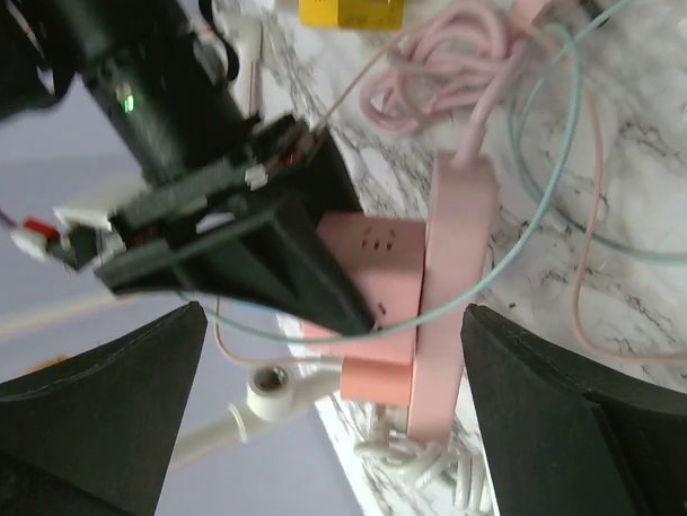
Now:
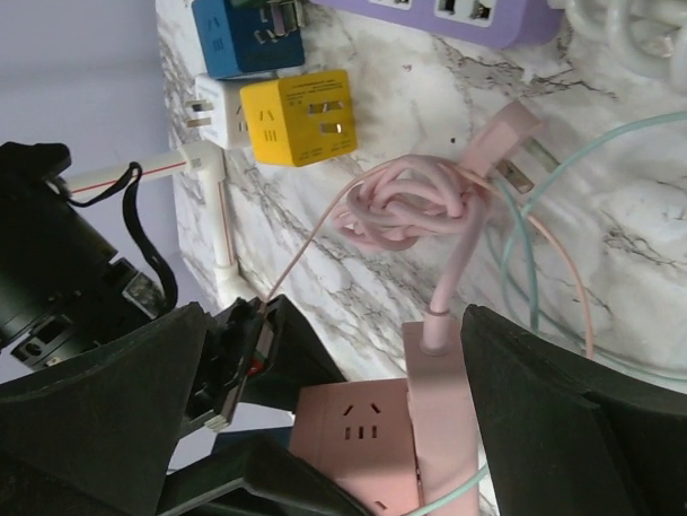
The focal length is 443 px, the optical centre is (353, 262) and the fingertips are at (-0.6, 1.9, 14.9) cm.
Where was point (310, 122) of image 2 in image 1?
out of view
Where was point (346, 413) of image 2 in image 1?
[365, 232]
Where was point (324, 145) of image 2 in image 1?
[370, 14]
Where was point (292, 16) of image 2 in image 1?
out of view
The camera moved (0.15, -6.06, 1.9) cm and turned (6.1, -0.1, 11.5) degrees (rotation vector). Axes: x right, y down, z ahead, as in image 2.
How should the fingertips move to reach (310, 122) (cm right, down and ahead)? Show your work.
Same point in image 1: out of view, so can't triangulate
Depth by eye ≈ 31.0 cm
Right of the camera = (x - centre x) * depth / focal length = (310 - 353) * 31.0 / 443 = -3.0 cm
Down from the camera = (y - centre y) * depth / focal length = (122 - 262) * 31.0 / 443 = -9.8 cm
From the fingertips = (right, down, depth) - fingertips = (-3.0, -9.8, 31.0) - (-0.6, 1.9, 14.9) = (-2.4, -11.7, 16.1) cm
If I closed now, would that point be between the fingertips? no
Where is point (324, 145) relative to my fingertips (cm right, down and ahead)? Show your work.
Same point in image 1: (370, 14)
Lens distortion: small
Without the rotation = (370, 14) rotated by (-6.1, 0.1, -11.5) degrees = (327, 74)
Disparity in y = 74 - 145 = -71 px
Pixels from centre = 74 - 262 = -188 px
Depth = (focal length * move down - pixels from centre * move ahead) / disparity = (443 * (-6.06) - (-188) * 1.9) / (-71) = (-2684.58 - (-357.2)) / (-71) = -2327.38 / (-71) = 32.8 cm
Right of the camera = (x - centre x) * depth / focal length = (324 - 353) * 32.8 / 443 = -2.1 cm
Down from the camera = (y - centre y) * depth / focal length = (145 - 262) * 32.8 / 443 = -8.7 cm
From the fingertips = (right, down, depth) - fingertips = (-2.1, -8.7, 32.8) - (-0.6, 1.9, 14.9) = (-1.5, -10.6, 17.9) cm
If I closed now, would that point be between the fingertips? no
